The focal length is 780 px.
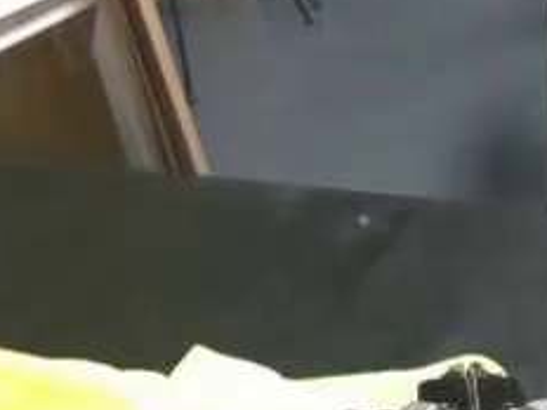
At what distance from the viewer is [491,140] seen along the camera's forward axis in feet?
6.890

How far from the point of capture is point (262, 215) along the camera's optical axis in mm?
459

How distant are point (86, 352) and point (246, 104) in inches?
88.56

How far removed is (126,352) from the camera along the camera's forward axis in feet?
1.253

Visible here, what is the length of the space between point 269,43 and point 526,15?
3.257 ft

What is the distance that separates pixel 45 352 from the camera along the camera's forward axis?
396 millimetres

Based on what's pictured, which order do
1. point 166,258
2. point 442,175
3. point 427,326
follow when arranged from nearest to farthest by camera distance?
point 427,326, point 166,258, point 442,175

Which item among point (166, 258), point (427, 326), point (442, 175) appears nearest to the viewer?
point (427, 326)

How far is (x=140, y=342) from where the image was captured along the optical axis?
38.5 centimetres

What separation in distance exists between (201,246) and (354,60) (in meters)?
2.389

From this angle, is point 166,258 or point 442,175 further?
point 442,175

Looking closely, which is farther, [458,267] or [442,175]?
[442,175]

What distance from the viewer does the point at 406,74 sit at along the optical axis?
257.3 centimetres

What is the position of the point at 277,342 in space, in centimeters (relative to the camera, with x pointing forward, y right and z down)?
(36.3, 0.3, 6.3)

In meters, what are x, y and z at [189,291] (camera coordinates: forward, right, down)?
(0.412, -0.040, 0.044)

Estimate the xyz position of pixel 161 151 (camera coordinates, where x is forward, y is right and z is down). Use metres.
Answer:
(1.309, -0.172, -0.085)

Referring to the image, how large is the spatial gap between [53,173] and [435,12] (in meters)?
2.700

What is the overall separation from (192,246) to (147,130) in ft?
2.891

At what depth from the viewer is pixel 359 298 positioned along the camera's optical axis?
378 mm

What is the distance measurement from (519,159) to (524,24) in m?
0.980

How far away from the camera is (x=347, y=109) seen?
2430 mm

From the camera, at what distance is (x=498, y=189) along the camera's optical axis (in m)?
1.890
